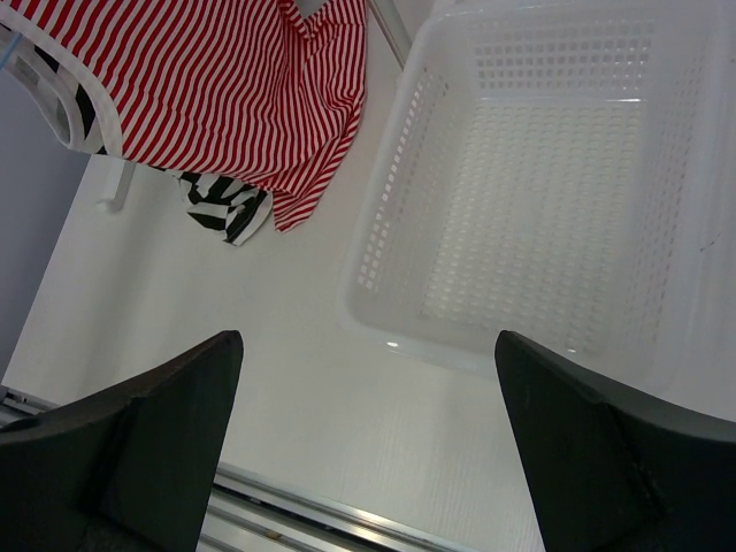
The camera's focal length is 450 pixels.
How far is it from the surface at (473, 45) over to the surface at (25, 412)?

Just about 80.7 cm.

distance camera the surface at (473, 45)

It's about 46.5 cm away.

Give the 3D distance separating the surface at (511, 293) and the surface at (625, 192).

Somewhere around 14.3 cm.

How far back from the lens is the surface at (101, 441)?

Around 7.3 cm.

